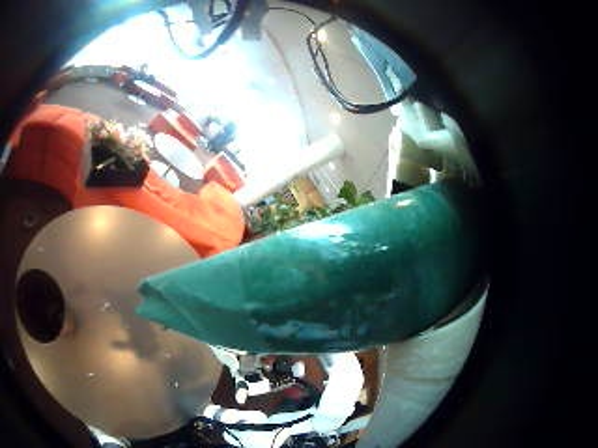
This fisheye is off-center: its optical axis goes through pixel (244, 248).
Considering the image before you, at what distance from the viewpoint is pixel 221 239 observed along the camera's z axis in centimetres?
174.1

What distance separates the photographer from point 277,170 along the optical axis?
9.224 ft

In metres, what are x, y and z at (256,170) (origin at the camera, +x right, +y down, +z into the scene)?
(0.566, -3.121, 5.117)

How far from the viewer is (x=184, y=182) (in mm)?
2488

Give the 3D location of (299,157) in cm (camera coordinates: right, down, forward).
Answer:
(124.6, -199.2, 257.7)

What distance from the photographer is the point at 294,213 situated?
7.618ft

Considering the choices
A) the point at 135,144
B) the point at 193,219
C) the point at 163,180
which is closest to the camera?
the point at 135,144

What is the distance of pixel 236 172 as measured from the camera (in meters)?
3.684

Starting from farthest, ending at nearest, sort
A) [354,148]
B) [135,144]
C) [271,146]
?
[271,146]
[354,148]
[135,144]

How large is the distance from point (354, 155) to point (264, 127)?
309.2 centimetres

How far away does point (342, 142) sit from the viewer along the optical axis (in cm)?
220.5

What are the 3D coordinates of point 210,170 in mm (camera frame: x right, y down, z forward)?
(-724, -1743, 2824)

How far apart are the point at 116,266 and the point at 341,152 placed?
4002 mm

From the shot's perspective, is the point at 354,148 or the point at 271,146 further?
the point at 271,146

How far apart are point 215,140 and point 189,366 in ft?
19.772

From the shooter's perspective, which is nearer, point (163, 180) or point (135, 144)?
point (135, 144)

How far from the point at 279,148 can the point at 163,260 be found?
5.585 m

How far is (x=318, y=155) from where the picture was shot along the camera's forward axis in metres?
2.442

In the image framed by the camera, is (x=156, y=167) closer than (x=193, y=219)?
No

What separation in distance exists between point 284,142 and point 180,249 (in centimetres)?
547.7

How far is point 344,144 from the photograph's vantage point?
221.4 centimetres

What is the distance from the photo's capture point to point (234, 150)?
461.6 centimetres

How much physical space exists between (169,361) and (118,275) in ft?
1.142
